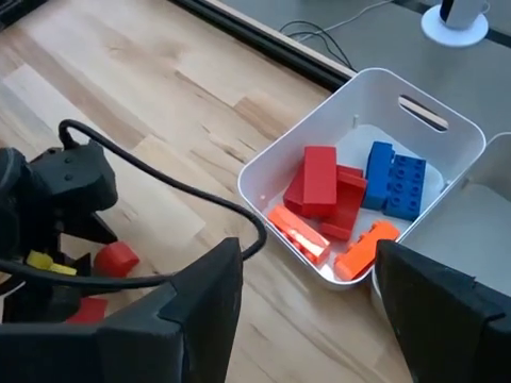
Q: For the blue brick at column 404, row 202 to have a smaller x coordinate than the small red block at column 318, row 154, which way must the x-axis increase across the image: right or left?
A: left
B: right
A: A
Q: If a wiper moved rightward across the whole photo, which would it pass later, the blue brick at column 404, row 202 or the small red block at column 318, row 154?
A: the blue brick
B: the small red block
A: A
